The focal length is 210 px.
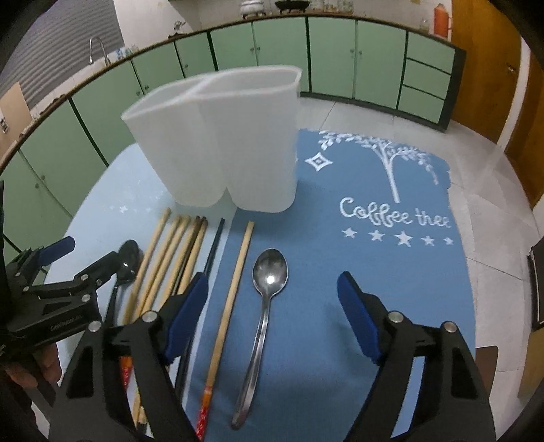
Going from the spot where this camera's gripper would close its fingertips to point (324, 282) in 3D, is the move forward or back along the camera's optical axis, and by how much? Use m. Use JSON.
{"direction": "forward", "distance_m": 0.030}

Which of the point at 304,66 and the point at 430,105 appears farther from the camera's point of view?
the point at 304,66

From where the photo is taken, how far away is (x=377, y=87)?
3.932 ft

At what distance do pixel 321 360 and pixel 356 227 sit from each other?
0.396ft

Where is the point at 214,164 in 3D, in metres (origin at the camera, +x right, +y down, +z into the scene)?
(-0.053, -0.053, 0.180)

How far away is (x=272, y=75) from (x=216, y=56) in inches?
80.96

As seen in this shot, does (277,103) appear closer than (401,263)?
Yes

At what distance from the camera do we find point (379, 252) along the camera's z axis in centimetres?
16.7

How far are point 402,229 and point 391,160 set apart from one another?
0.110 meters

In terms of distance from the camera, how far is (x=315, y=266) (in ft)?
0.553

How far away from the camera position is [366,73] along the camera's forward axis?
1.150 m

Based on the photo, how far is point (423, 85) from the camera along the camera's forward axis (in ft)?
3.181

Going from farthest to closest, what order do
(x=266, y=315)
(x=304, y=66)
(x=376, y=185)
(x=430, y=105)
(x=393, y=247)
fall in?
(x=304, y=66), (x=430, y=105), (x=376, y=185), (x=393, y=247), (x=266, y=315)

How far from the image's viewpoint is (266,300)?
153 millimetres

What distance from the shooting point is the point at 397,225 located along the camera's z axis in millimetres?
180

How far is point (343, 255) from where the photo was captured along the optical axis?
6.71 inches

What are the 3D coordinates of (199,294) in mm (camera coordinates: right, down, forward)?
(-38, 37, 98)

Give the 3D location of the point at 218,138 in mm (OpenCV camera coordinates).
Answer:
(-39, -61, 139)

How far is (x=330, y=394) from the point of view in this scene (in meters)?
0.106

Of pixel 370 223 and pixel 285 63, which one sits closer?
pixel 370 223

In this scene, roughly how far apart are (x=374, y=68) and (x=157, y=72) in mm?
1596

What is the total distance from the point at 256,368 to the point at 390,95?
1.771 m

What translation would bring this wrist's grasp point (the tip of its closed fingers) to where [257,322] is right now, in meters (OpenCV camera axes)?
(-0.013, 0.040, 0.017)

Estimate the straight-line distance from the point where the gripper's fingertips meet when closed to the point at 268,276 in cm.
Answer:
3.3

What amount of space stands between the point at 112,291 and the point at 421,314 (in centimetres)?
28.7

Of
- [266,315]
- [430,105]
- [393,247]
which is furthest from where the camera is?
[430,105]

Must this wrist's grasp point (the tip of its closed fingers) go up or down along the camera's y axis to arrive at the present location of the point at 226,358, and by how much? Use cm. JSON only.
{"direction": "down", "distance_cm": 6.6}
